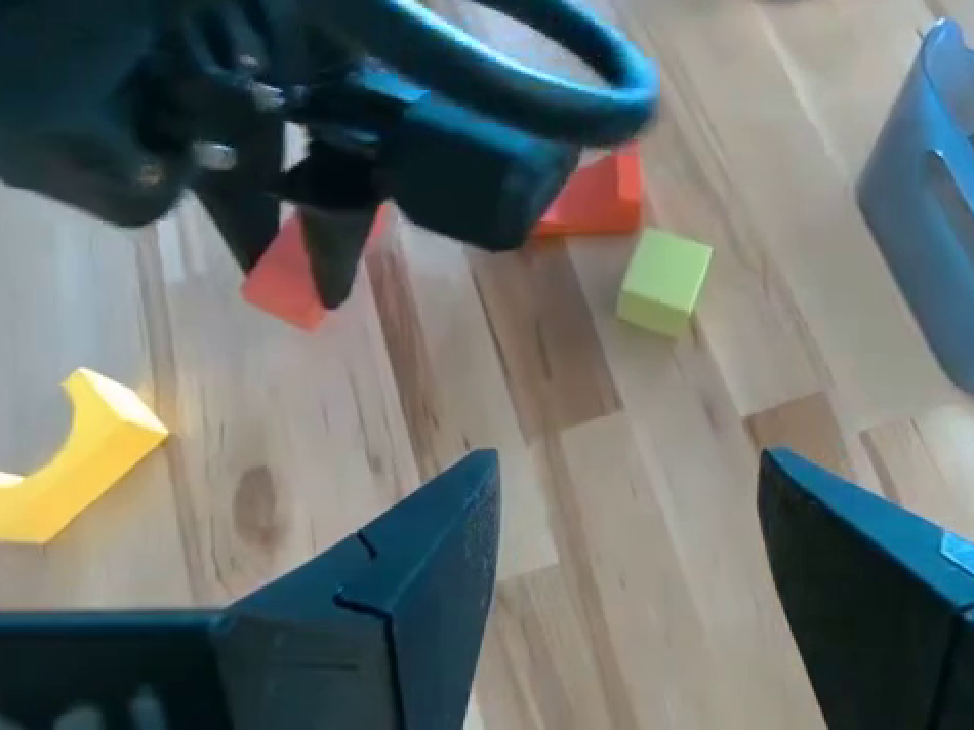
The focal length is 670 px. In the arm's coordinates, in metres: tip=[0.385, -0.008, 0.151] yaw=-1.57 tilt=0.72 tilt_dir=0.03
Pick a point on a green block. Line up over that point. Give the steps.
Green block: at (669, 261)
Going straight down, the gripper lands at: (614, 554)
Error right in the image ≈ 0.023 m
Error up in the image ≈ 0.111 m
Image right, in the arm's axes = (cos(yaw), sin(yaw)) = (cos(-1.57), sin(-1.57)) = (0.001, -1.000)
Image up, in the arm's axes = (-sin(yaw), cos(yaw)) = (1.000, 0.001)
Move = error right * image right + error up * image up = 0.023 * (0.001, -1.000) + 0.111 * (1.000, 0.001) = (0.111, -0.023) m
Target = tip + move = (0.385, -0.008) + (0.111, -0.023) = (0.496, -0.031) m
Length of the move = sqrt(0.111^2 + (-0.023)^2) = 0.113 m
Lined up to begin with (within 0.02 m)? 0.113 >= 0.02, so no
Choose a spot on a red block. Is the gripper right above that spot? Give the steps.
Red block: at (595, 208)
Going straight down, the gripper lands at: (614, 554)
Error right in the image ≈ -0.007 m
Error up in the image ≈ 0.144 m
Image right, in the arm's axes = (cos(yaw), sin(yaw)) = (cos(-1.57), sin(-1.57)) = (0.001, -1.000)
Image up, in the arm's axes = (-sin(yaw), cos(yaw)) = (1.000, 0.001)
Move = error right * image right + error up * image up = -0.007 * (0.001, -1.000) + 0.144 * (1.000, 0.001) = (0.144, 0.007) m
Target = tip + move = (0.385, -0.008) + (0.144, 0.007) = (0.529, -0.001) m
Length of the move = sqrt(0.144^2 + 0.007^2) = 0.144 m
Lined up (within 0.02 m)? 0.144 >= 0.02, so no
